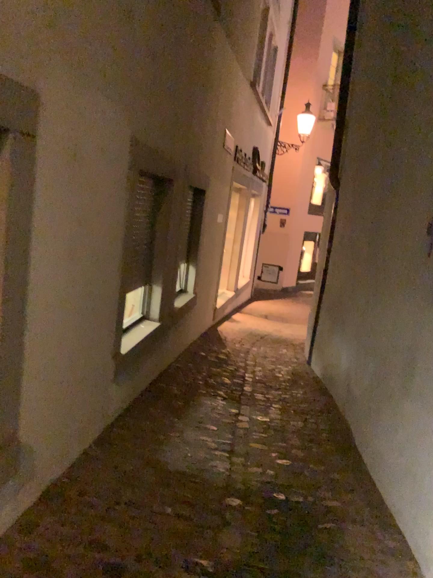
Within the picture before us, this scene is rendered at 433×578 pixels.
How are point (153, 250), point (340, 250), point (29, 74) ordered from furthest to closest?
point (340, 250) > point (153, 250) > point (29, 74)

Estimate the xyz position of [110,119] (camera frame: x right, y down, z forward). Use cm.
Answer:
(-53, -81, 239)

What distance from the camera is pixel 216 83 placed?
4891 millimetres

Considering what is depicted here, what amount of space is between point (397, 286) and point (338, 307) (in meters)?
1.72

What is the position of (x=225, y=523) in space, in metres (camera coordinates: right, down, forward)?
(0.05, 1.12, 2.21)

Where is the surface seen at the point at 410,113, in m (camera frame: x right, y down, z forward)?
(1.27, -1.10, 3.11)

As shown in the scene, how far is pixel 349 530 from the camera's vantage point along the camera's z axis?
2.25 m

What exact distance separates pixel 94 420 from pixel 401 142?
2.67 m

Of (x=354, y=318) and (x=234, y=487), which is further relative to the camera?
(x=354, y=318)

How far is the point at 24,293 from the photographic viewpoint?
5.75 ft

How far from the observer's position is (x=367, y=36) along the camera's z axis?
418 cm

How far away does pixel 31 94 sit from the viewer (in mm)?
1619

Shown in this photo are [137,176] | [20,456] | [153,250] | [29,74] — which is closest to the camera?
[29,74]

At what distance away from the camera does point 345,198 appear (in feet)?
14.8

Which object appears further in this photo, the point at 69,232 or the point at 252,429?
the point at 252,429

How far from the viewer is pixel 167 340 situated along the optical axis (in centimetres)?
445

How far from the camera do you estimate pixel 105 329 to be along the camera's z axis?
9.16ft

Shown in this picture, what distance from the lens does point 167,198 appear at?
3850 millimetres

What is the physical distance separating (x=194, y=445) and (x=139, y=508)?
77 centimetres

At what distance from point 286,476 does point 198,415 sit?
93 cm

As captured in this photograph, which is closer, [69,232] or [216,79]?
[69,232]

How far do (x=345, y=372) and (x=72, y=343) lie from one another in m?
2.41

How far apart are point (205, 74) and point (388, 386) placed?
10.4ft
